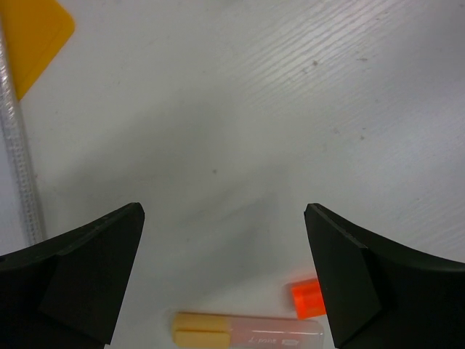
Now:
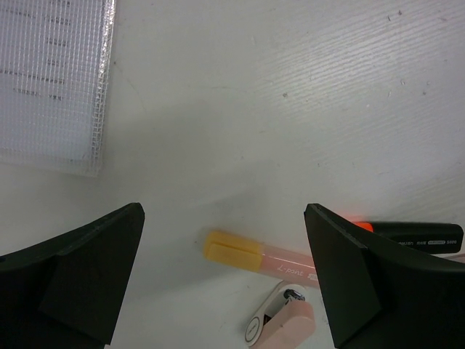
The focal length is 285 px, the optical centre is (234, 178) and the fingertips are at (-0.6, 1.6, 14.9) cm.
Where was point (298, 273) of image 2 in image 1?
[271, 341]
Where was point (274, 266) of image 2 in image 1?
[245, 339]
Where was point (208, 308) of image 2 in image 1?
out of view
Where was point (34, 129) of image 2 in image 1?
out of view
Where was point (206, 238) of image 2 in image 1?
[172, 324]
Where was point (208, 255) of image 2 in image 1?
[176, 341]
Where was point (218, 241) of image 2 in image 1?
[183, 326]
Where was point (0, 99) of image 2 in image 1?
out of view
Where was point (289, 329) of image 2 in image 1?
out of view
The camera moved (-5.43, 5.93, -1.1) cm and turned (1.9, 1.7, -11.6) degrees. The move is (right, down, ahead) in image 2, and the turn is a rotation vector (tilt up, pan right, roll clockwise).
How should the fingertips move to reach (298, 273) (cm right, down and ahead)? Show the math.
Same point in image 1: (271, 341)
Lens distortion: small
Corrected for the turn = (271, 341) rotated by (-1.9, -1.7, 11.6) degrees = (228, 357)
Shift in y = 357 - 273 = 84 px
Pixels from centre = 357 - 178 = 179 px
Depth = (focal length · move down - pixels from centre · move ahead) / shift = (285 · 5.93 - 179 · (-1.1)) / 84 = (1690.05 - (-196.9)) / 84 = 1886.95 / 84 = 22.5 cm
Right of the camera = (x - centre x) · depth / focal length = (298 - 234) · 22.5 / 285 = 5.1 cm
Down from the camera = (y - centre y) · depth / focal length = (273 - 178) · 22.5 / 285 = 7.5 cm
From the fingertips = (right, down, depth) - fingertips = (5.1, 7.5, 22.5) - (-0.6, 1.6, 14.9) = (5.7, 5.9, 7.6) cm
Between the fingers? no
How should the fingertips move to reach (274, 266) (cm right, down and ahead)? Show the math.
Same point in image 1: (245, 339)
Lens distortion: small
Corrected for the turn = (245, 339) rotated by (-1.9, -1.7, 11.6) degrees = (202, 350)
Shift in y = 350 - 266 = 84 px
Pixels from centre = 350 - 178 = 172 px
Depth = (focal length · move down - pixels from centre · move ahead) / shift = (285 · 5.93 - 172 · (-1.1)) / 84 = (1690.05 - (-189.2)) / 84 = 1879.25 / 84 = 22.4 cm
Right of the camera = (x - centre x) · depth / focal length = (274 - 234) · 22.4 / 285 = 3.1 cm
Down from the camera = (y - centre y) · depth / focal length = (266 - 178) · 22.4 / 285 = 6.9 cm
From the fingertips = (right, down, depth) - fingertips = (3.1, 6.9, 22.4) - (-0.6, 1.6, 14.9) = (3.7, 5.3, 7.5) cm
Between the fingers? no
